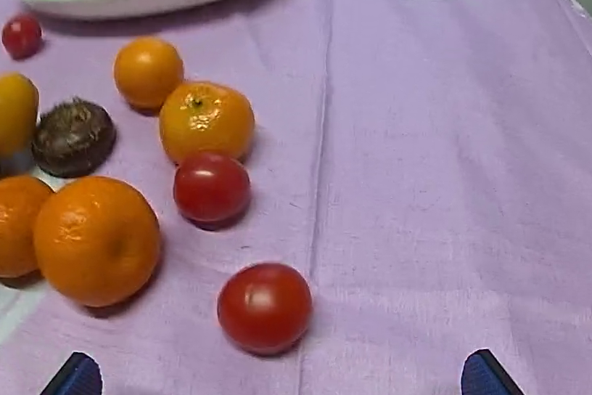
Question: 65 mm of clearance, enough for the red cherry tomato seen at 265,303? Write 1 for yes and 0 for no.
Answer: 1

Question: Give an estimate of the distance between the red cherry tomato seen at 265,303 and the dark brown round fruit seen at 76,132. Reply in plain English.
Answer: 122 mm

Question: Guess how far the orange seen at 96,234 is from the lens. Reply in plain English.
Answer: Roughly 134 mm from the viewpoint.

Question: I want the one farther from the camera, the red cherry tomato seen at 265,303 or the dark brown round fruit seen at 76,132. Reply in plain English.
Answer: It would be the dark brown round fruit.

